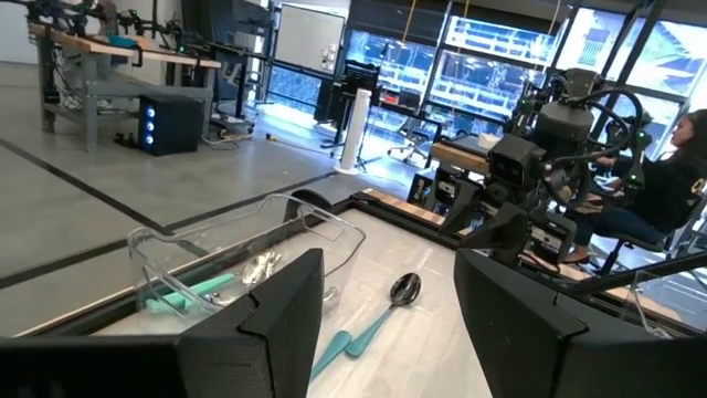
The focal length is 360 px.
gripper to the teal handle at <357, 347>: go left or go right?
(1) right
(2) left
Answer: 2
how far forward along the tool axis is the teal handle at <357, 347> relative to the finger tips
(1) 10.6 cm
(2) 16.4 cm
(3) 25.5 cm
(4) 39.5 cm
Answer: 3
How much higher or lower than the tool line is the teal handle at <357, 347>, as seen by the wrist camera?
(1) 26.2 cm up
(2) 26.2 cm down
Answer: 2
